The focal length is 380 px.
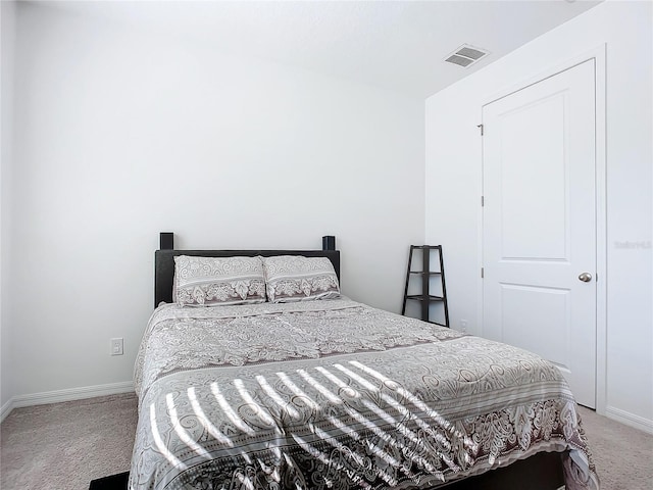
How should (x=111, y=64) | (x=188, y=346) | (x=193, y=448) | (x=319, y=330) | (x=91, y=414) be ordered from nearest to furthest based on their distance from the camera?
(x=193, y=448) < (x=188, y=346) < (x=319, y=330) < (x=91, y=414) < (x=111, y=64)

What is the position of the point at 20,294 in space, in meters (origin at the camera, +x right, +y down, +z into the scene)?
(-1.94, 0.31, 2.44)

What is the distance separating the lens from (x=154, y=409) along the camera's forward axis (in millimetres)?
971

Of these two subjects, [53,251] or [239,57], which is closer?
[53,251]

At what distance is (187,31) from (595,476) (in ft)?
11.0

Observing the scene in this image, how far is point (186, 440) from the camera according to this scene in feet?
2.76

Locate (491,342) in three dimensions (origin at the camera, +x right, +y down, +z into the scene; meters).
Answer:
(0.69, 0.41, 1.61)

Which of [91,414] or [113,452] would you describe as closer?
[113,452]

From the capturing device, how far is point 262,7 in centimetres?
246

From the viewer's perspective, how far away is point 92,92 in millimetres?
2635

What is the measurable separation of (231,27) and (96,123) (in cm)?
114

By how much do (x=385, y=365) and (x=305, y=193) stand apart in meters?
2.25

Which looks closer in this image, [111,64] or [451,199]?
[111,64]

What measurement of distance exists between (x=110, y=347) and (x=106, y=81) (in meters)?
1.85

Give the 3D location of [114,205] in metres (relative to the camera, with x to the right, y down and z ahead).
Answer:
(-1.47, -0.27, 2.67)

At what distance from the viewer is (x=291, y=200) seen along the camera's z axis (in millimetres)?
3260

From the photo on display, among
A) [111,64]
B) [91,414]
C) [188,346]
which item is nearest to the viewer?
[188,346]

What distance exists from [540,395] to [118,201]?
107 inches

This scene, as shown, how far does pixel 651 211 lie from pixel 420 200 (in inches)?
77.1

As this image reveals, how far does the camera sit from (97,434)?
205 cm

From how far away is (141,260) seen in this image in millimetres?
2732

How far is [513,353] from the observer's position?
4.77 feet

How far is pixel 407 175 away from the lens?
3824 millimetres
